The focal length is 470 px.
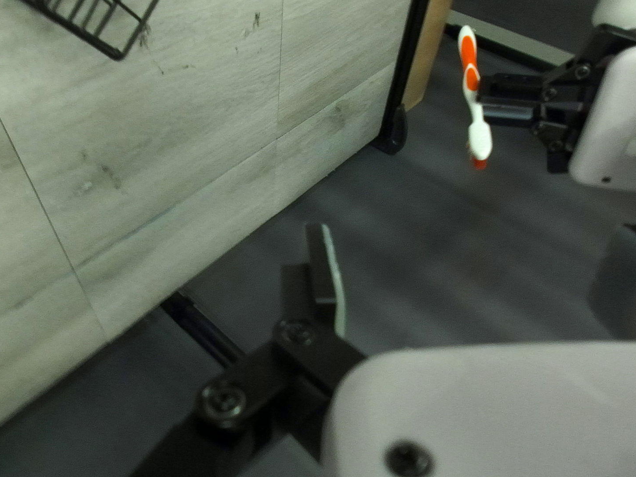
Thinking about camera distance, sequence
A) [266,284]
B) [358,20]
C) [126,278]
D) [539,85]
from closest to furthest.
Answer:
[539,85], [126,278], [358,20], [266,284]

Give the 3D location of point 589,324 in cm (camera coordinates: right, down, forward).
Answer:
(40.6, 13.0, 75.9)

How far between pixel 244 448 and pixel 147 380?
0.637m

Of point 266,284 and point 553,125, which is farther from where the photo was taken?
point 266,284

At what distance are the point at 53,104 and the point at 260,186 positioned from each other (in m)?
0.343

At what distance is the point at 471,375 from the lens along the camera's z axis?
0.081 metres

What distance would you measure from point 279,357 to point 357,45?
0.637 meters

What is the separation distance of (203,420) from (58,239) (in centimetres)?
40.5

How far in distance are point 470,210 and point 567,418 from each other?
2.696ft

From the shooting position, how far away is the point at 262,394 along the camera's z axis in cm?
9.8

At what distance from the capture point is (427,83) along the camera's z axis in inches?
40.33

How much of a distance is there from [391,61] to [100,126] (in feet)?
1.713

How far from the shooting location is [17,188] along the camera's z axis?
0.366 meters

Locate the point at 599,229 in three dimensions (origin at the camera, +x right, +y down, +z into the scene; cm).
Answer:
(46.8, -1.5, 84.4)

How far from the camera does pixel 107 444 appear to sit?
1.957 feet

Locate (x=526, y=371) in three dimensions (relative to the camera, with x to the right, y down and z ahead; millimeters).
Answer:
(34, 22, 83)

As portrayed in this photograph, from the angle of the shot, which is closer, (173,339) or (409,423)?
(409,423)

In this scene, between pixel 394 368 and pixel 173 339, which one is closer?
pixel 394 368

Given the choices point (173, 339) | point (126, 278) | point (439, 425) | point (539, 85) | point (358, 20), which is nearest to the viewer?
point (439, 425)

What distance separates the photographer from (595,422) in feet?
0.245

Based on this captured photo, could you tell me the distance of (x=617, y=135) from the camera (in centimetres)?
33.5

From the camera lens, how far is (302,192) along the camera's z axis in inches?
31.08

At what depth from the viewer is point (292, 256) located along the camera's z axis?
0.805m
